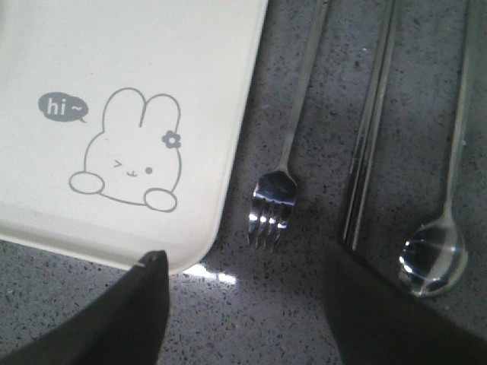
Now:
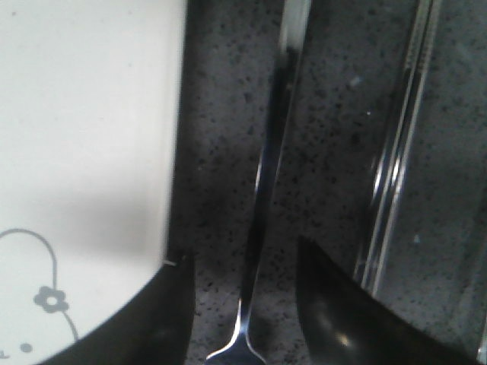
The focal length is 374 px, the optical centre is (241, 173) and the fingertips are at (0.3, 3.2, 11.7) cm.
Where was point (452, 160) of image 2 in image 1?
[416, 82]
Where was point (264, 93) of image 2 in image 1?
[306, 34]
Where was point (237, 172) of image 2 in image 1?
[287, 77]
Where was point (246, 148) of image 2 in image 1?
[294, 64]
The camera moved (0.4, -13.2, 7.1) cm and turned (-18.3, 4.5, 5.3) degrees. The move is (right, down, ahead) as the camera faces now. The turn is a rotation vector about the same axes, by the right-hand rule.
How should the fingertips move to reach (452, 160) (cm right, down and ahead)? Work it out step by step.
Same point in image 1: (416, 82)
Lens distortion: small
Corrected for the turn = (416, 82) rotated by (18.3, -4.5, -5.3) degrees = (388, -72)
Parallax in y = -72 − 160 = -232 px
Pixels from centre = -72 − 173 = -245 px
Depth = (focal length × move down − pixels from centre × move ahead) / parallax = (374 × (-13.2) − (-245) × 7.1) / (-232) = (-4936.8 − (-1739.5)) / (-232) = -3197.3 / (-232) = 13.8 cm
Right of the camera = (x − centre x) × depth / focal length = (452 − 241) × 13.8 / 374 = 7.8 cm
Down from the camera = (y − centre y) × depth / focal length = (160 − 173) × 13.8 / 374 = -0.5 cm
From the fingertips = (right, down, depth) − fingertips = (7.8, -0.5, 13.8) − (0.3, 3.2, 11.7) = (7.5, -3.7, 2.1) cm
Would closing now pinch that exact spot? no
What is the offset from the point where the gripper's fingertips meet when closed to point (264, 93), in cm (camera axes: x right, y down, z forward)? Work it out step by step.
Same point in image 1: (306, 34)
Lens distortion: small
Corrected for the turn = (306, 34) rotated by (18.3, -4.5, -5.3) degrees = (264, -129)
Parallax in y = -129 − 93 = -222 px
Pixels from centre = -129 − 173 = -302 px
Depth = (focal length × move down − pixels from centre × move ahead) / parallax = (374 × (-13.2) − (-302) × 7.1) / (-222) = (-4936.8 − (-2144.2)) / (-222) = -2792.6 / (-222) = 12.6 cm
Right of the camera = (x − centre x) × depth / focal length = (264 − 241) × 12.6 / 374 = 0.8 cm
Down from the camera = (y − centre y) × depth / focal length = (93 − 173) × 12.6 / 374 = -2.7 cm
From the fingertips = (right, down, depth) − fingertips = (0.8, -2.7, 12.6) − (0.3, 3.2, 11.7) = (0.5, -5.9, 0.9) cm
Would closing now pinch that exact spot? no
